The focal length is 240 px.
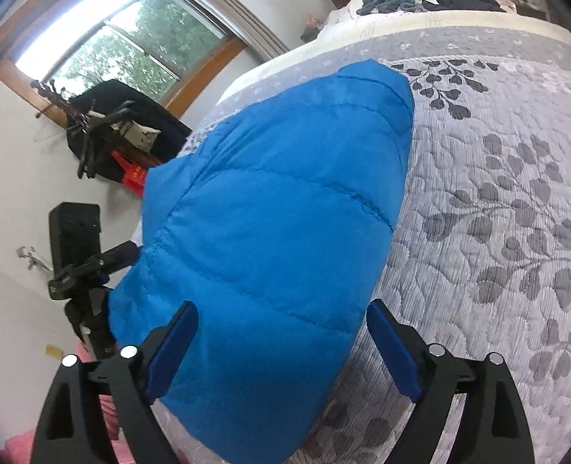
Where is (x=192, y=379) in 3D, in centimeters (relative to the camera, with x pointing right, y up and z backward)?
(-5.5, -8.8, -11.2)

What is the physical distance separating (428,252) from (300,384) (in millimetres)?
125

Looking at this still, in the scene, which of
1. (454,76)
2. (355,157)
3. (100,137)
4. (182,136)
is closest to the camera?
(355,157)

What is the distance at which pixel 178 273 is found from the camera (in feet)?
0.443

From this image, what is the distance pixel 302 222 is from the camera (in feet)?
0.408

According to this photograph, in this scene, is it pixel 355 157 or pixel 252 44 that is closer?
pixel 355 157

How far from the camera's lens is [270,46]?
5.446 ft

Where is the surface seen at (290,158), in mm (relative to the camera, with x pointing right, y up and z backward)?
(3, 45, -141)

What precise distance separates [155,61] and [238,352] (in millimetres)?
2071

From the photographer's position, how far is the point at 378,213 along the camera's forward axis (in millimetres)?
128

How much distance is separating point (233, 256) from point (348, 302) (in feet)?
0.217

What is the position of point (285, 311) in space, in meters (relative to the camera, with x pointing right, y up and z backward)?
(0.000, -0.039, -0.112)

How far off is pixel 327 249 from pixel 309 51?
62.3 cm

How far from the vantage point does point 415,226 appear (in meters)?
0.164

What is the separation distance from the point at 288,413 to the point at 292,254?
90mm

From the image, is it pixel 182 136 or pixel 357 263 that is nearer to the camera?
pixel 357 263

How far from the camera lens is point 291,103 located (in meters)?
0.163

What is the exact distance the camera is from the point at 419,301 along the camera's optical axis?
0.455 feet

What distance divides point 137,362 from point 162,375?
0.038 feet

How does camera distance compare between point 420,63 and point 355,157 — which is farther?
point 420,63

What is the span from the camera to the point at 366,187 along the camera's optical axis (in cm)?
12.7

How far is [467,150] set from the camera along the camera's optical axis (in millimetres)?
155

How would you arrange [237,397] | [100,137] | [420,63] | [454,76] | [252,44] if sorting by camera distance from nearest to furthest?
[237,397], [454,76], [420,63], [100,137], [252,44]
